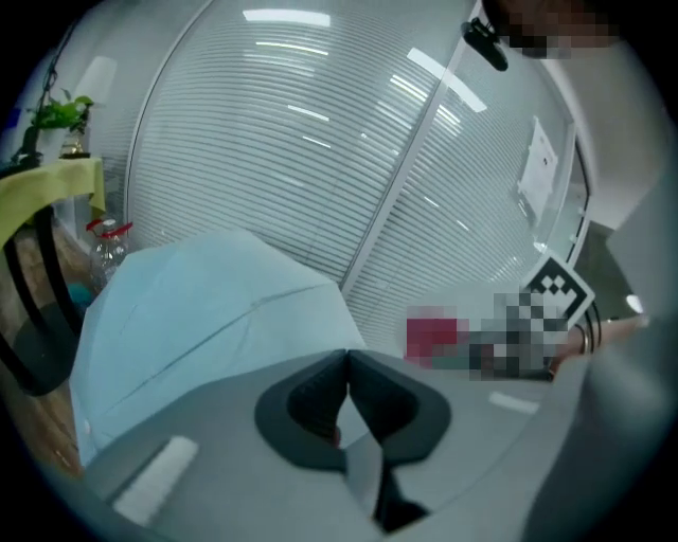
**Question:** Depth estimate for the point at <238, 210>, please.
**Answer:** Estimated at 0.477 meters.

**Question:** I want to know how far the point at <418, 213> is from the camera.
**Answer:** The camera is 0.529 meters from the point at <418, 213>.

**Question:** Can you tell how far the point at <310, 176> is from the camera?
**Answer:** It's 0.461 meters away.

